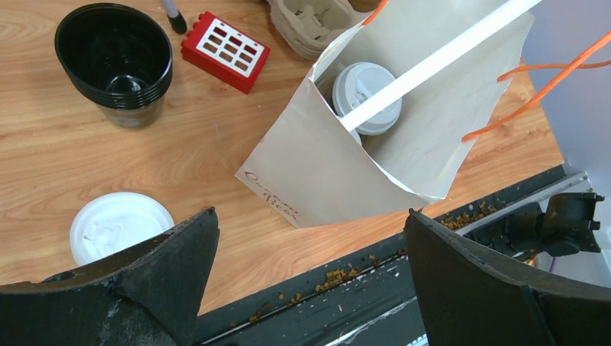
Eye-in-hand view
From this vantage point, how far off is the loose white lid at <118, 225>? Give it in centimetres. A rough figure will do. Say it as you would aloud.
thirty-three centimetres
the camera and the point at <391, 332> more than 100 centimetres apart?
no
Report the depth difference of the point at <471, 215> with respect to the red block at <225, 52>. Give it in centimetres. A rough figure will do. Say it as you would aloud.
fifteen centimetres
Could you tell me how far apart the point at <206, 183> and the loose white lid at <118, 225> really are? Give it in centimetres. A rough figure will do. Say it as you would aloud.
eleven centimetres
Taking 10 centimetres as the threshold, is the point at <498, 23> beyond it from the camera?
yes
